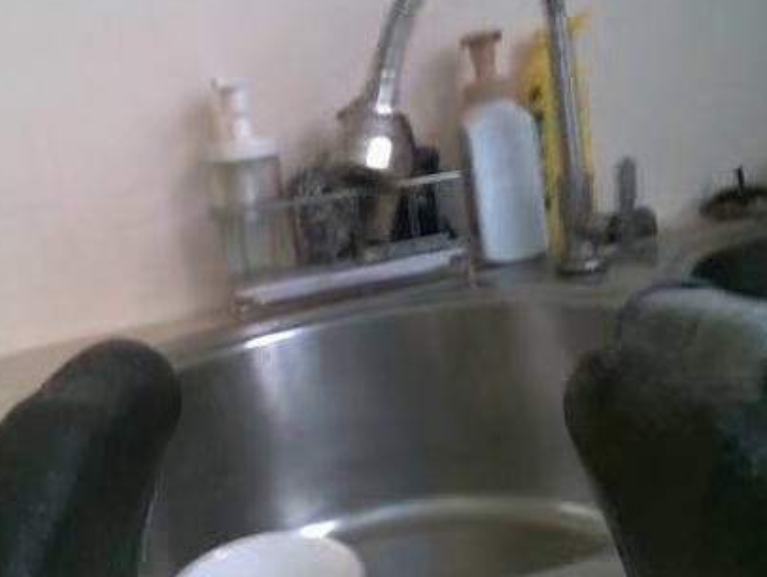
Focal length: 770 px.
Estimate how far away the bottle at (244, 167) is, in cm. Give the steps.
Physical span ~ 14.6 cm
Edge pixels: (231, 81), (261, 274)
Span in the image = sqrt((261 - 231)**2 + (274 - 81)**2) = 195 px
Depth = focal length * physical span / span in the image = 770 * 14.6 / 195 = 57.7 cm
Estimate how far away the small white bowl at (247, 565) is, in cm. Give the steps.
Physical span ~ 10.9 cm
Edge pixels: (186, 565), (363, 565)
Span in the image = 363 - 186 = 177 px
Depth = focal length * physical span / span in the image = 770 * 10.9 / 177 = 47.4 cm
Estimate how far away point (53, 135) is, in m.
0.60
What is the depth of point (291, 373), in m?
0.55
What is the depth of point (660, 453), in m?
0.08
